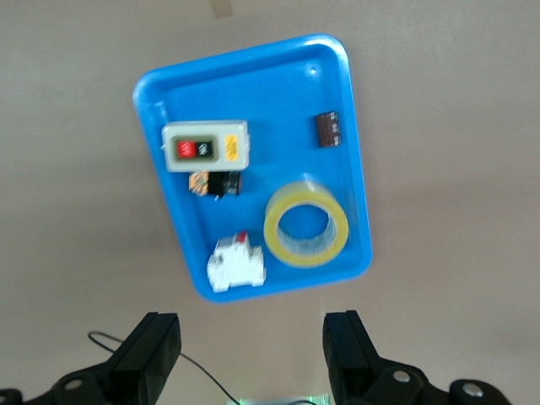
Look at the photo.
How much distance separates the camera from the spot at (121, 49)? 40.4 cm
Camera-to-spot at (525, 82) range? 42.3 cm
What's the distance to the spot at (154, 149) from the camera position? 41.7 cm
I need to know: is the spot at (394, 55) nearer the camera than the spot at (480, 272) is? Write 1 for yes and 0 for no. 1
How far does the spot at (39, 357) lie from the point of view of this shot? 56.1 cm
